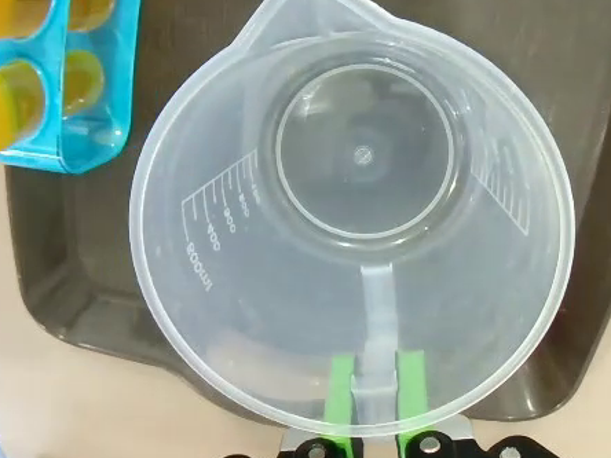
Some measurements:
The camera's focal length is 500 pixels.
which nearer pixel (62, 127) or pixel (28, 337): pixel (62, 127)
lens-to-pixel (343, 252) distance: 201 millimetres
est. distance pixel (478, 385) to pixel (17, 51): 183 millimetres
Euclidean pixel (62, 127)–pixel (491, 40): 169 millimetres
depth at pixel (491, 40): 184 millimetres
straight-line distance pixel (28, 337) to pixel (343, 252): 220 millimetres
